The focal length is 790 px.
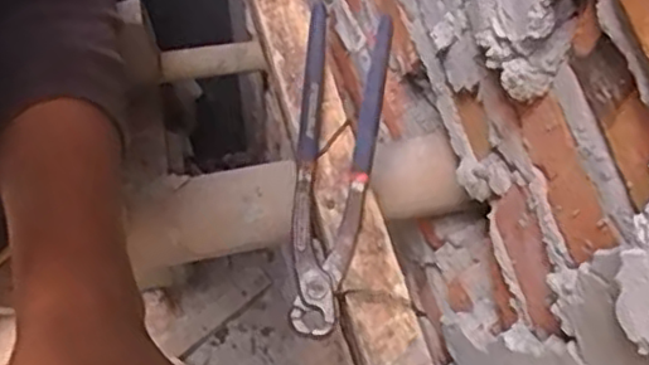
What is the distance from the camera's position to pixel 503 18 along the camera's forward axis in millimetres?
374

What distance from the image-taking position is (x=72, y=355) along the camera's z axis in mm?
204

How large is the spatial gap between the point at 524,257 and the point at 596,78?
0.494ft

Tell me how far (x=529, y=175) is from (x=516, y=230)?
1.89 inches

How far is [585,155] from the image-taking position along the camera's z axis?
1.173 feet

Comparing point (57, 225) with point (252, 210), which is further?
point (252, 210)

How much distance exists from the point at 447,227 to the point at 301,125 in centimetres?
17.3

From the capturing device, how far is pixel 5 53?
0.306 metres

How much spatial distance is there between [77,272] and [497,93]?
28.2cm

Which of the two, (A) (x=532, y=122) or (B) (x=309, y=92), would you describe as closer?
(A) (x=532, y=122)

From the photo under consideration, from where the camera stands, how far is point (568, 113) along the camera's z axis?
36.5cm

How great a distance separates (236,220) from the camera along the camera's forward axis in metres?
0.555

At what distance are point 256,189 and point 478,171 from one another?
0.156 m

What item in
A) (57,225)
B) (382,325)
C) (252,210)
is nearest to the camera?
(57,225)

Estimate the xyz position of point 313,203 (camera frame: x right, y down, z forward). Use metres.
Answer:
(-0.007, 0.013, 0.493)

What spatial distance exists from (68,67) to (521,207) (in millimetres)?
257

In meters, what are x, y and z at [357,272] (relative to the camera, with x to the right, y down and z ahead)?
(0.020, 0.054, 0.474)

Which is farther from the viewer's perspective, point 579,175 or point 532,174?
point 532,174

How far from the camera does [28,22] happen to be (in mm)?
309

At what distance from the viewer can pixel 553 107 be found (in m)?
0.379

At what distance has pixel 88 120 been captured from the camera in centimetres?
27.6

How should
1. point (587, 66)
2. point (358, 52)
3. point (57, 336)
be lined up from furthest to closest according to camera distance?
point (358, 52), point (587, 66), point (57, 336)

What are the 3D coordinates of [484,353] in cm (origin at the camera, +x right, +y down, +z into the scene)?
(10.5, 11.1, 51.5)
